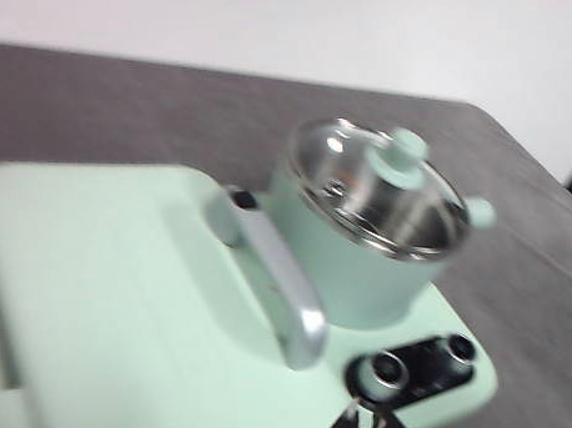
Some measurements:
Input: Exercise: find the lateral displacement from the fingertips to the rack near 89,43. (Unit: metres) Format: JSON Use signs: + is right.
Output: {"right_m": null}
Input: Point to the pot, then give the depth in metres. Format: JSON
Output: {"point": [345, 272], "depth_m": 0.405}
